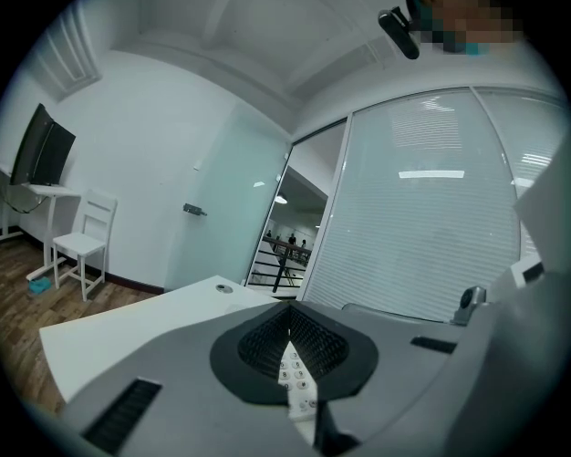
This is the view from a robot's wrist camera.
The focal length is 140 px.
Looking at point 321,191 and point 208,150, the one further back is point 321,191.
Along the camera's viewing axis, point 350,134 is 99 centimetres out.
The z-distance from the camera to point 289,288 is 257 centimetres.
The camera is separated from point 210,236 by 130 centimetres.
Point 328,163 sits 251 centimetres from the camera.
Seen from the camera, point 387,194 lies at a depth of 67 centimetres.
